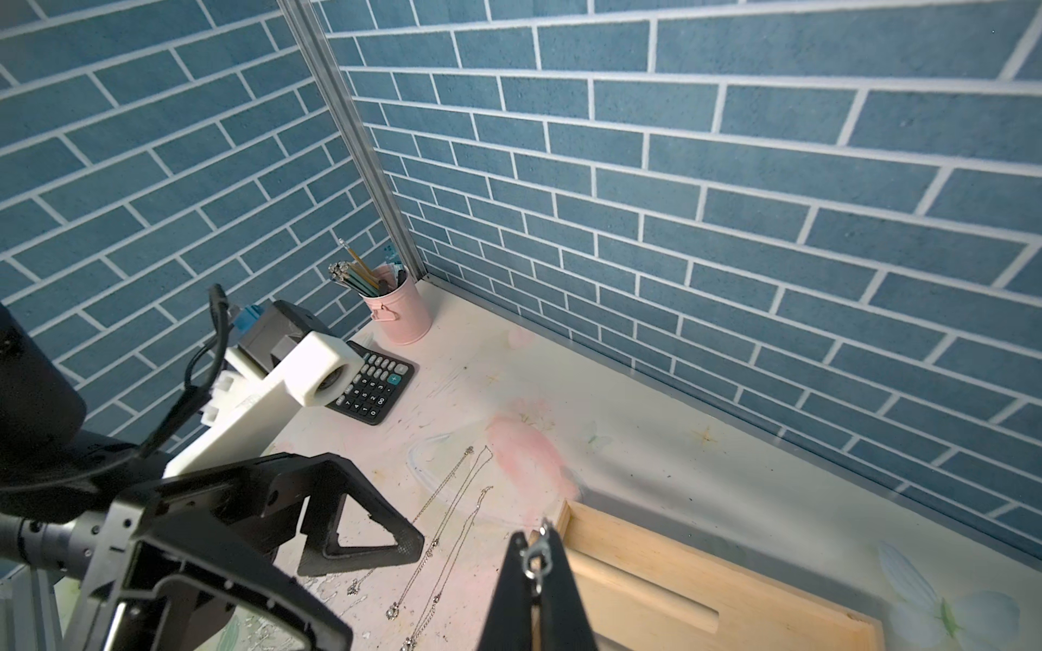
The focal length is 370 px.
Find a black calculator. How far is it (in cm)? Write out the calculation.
Position in the image: (374, 389)
Edge pixels: (356, 419), (382, 353)
Size in pixels = sqrt((382 - 356)**2 + (419 - 353)**2) = 71 px
Actual size ~ 11.7 cm
Depth = focal length * actual size / size in pixels = 370 * 11.7 / 71 = 61.0 cm
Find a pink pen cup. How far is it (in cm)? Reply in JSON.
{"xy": [399, 310], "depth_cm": 65.4}
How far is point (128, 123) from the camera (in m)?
0.47
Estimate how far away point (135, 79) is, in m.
0.46
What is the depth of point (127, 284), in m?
0.52
